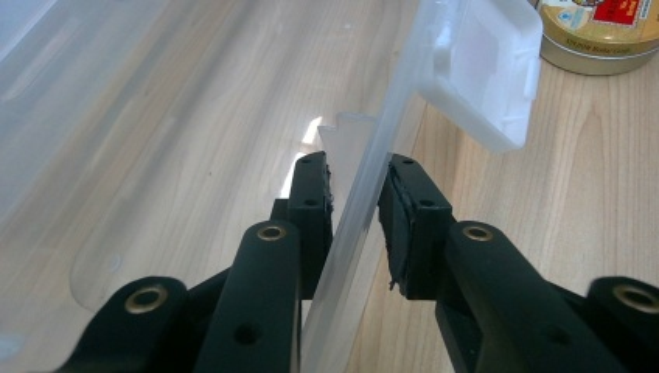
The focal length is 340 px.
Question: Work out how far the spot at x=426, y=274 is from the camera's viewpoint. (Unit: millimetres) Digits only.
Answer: 82

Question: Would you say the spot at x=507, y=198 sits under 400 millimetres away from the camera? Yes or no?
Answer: Yes

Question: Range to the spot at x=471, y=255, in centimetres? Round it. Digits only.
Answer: 7

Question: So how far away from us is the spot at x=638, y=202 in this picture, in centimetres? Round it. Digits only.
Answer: 16

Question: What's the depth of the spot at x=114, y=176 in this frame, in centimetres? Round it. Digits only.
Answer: 23

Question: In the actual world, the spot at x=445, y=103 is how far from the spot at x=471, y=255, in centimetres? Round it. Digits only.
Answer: 6

